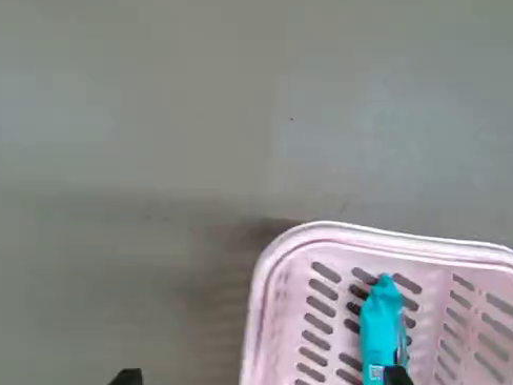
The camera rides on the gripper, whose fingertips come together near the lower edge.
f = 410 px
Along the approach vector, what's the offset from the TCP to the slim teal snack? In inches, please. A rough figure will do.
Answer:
approximately 8 in
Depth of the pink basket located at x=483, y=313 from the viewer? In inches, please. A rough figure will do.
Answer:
approximately 13 in
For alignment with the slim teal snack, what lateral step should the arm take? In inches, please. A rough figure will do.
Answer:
right: 4 in
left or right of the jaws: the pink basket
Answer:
right
